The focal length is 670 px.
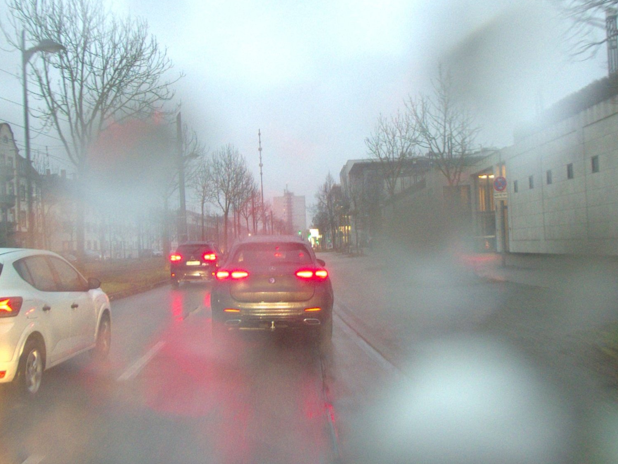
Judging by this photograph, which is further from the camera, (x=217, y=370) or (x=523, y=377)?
(x=217, y=370)

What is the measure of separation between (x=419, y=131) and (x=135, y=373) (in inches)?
555

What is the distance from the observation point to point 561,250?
29.9m

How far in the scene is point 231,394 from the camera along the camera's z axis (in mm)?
9045

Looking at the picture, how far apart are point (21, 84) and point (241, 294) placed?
35.9 feet

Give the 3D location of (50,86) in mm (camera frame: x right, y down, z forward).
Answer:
(-7802, -4189, 19918)

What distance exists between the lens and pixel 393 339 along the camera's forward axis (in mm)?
9779

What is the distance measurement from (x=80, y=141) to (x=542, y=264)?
57.8ft

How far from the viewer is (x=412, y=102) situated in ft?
69.0

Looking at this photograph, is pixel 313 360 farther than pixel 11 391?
Yes

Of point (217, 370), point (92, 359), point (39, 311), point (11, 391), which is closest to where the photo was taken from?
point (11, 391)

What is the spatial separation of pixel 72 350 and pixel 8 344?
174 centimetres

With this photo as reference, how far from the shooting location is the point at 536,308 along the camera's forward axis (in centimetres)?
1256

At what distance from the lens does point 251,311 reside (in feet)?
30.3

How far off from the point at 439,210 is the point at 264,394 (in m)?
37.2

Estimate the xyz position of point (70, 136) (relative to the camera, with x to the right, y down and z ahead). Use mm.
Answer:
(-7265, -2769, 20130)

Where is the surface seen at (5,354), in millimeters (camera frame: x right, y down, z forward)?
(-2701, 1039, 5842)

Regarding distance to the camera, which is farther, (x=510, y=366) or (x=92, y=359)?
(x=92, y=359)

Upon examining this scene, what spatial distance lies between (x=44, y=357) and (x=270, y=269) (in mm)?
3500

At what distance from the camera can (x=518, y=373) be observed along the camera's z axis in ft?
24.3

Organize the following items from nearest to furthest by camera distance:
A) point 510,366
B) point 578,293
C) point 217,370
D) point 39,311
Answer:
1. point 39,311
2. point 510,366
3. point 217,370
4. point 578,293

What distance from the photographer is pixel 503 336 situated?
9.65 m

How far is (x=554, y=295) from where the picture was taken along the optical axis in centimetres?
1457
